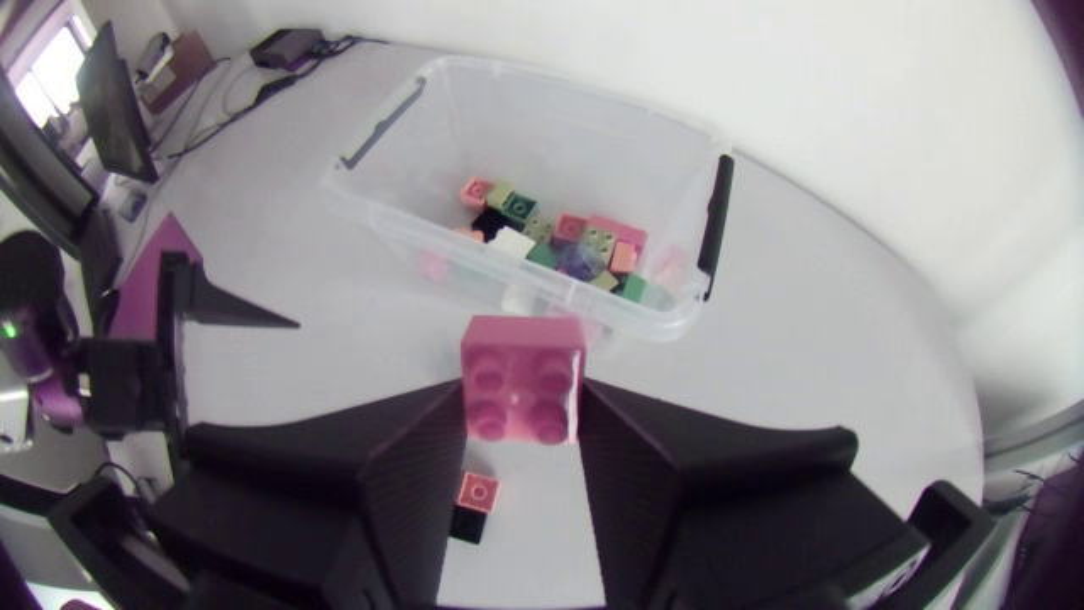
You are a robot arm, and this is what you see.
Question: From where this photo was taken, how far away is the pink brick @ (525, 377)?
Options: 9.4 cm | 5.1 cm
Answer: 9.4 cm

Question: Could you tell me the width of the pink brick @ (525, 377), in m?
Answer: 0.030 m

